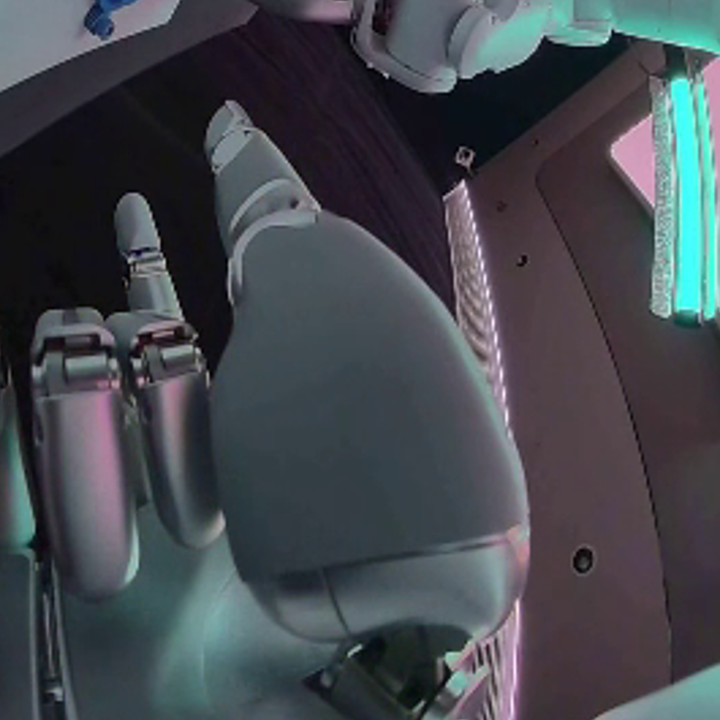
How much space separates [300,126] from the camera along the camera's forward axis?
1457 mm

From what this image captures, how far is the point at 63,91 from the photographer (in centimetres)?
22.5

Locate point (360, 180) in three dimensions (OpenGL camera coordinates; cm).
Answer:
(2.4, 72.0, -179.1)

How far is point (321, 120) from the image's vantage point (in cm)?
164.3

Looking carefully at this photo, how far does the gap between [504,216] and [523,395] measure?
1.225 meters

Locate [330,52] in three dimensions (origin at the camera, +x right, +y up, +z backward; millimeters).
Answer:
(-103, 1583, -2050)

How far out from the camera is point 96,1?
0.162 meters

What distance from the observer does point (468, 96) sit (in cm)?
264.4

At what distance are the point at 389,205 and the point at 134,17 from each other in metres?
1.868

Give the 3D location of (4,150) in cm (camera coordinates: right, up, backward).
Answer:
(-31.0, 14.3, -19.3)

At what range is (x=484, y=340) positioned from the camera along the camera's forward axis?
2009mm

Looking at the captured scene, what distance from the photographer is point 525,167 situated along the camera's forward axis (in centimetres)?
258.4

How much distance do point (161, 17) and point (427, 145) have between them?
2.810 meters

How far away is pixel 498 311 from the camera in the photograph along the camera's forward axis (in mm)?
2059

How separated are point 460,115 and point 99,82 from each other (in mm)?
2972

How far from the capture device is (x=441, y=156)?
111.36 inches
